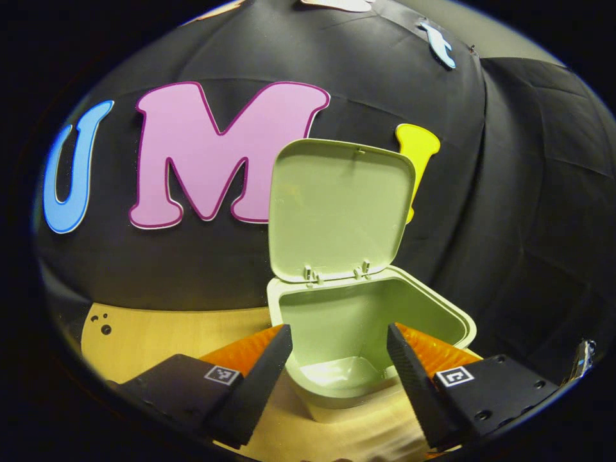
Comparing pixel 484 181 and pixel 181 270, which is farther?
pixel 484 181

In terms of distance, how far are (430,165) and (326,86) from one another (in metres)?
0.316

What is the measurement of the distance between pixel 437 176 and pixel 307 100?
37.0 centimetres

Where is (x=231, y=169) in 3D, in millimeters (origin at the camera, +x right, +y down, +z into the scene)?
(-132, -117, 317)

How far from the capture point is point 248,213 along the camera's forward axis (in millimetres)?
361

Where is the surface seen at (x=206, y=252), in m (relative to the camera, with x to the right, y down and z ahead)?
(-0.206, 0.047, 0.380)

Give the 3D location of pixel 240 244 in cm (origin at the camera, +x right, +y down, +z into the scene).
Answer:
(-13.3, 3.0, 39.1)

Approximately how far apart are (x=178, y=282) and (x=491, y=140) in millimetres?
948

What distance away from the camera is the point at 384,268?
0.292 metres

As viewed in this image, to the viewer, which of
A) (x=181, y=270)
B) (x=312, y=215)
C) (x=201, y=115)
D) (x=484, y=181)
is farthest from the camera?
(x=484, y=181)

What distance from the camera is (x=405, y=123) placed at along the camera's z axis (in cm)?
34.7

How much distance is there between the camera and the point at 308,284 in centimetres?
24.6

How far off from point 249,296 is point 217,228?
0.218m

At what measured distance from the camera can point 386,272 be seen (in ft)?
0.944

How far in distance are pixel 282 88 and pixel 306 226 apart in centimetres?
27.8

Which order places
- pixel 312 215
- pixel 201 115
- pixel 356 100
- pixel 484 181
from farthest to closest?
pixel 484 181, pixel 356 100, pixel 201 115, pixel 312 215

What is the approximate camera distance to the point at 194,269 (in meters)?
0.391

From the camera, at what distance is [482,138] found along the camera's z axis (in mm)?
395

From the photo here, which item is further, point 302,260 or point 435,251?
point 435,251

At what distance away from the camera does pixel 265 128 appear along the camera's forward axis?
30.0 centimetres

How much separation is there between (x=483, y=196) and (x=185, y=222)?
0.774 meters

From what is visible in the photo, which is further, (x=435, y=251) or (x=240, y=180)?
(x=435, y=251)

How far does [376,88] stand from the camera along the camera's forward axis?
29.7 centimetres
